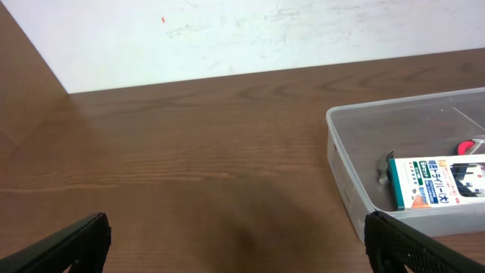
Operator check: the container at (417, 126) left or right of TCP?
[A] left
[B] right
[B]
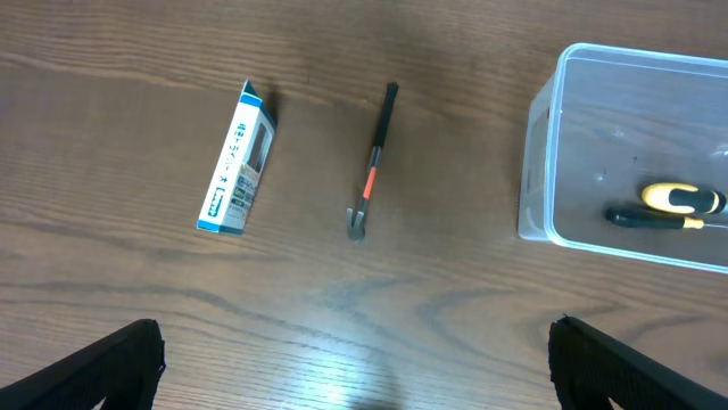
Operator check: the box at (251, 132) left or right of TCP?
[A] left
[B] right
[A]
